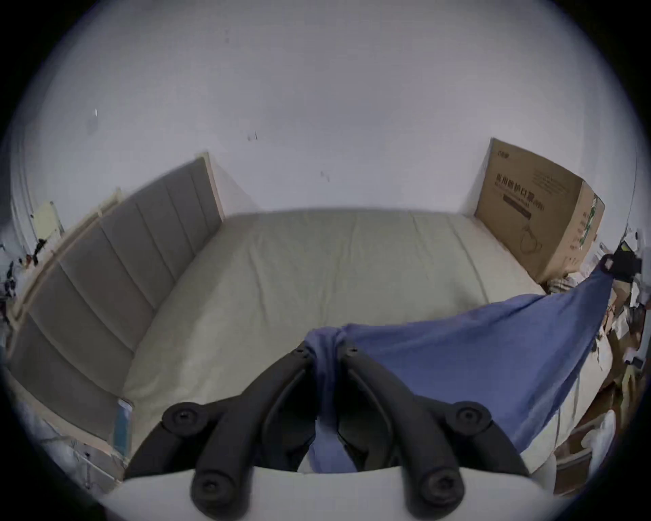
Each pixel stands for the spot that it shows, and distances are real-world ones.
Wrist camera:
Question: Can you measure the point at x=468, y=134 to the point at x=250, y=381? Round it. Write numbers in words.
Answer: Fifty-two inches

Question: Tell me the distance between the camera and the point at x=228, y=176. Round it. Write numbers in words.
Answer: Thirty-three inches

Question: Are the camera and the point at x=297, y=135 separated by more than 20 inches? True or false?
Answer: True

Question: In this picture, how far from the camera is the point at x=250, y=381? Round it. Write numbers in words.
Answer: Thirteen inches

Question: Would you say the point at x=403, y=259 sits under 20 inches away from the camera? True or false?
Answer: False

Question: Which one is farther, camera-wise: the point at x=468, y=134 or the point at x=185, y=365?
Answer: The point at x=468, y=134

